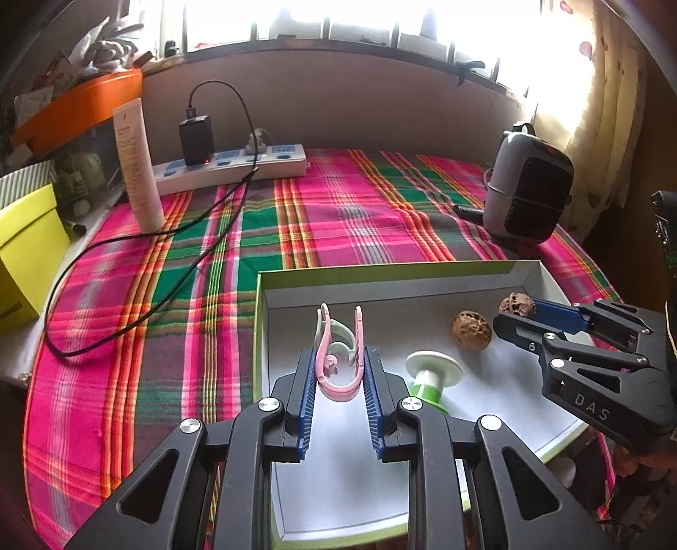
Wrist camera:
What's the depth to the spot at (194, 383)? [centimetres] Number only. 13.4
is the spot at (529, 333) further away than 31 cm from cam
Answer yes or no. No
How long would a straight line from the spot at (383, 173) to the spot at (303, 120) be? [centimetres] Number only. 21.4
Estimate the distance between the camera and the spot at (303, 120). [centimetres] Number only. 42.8
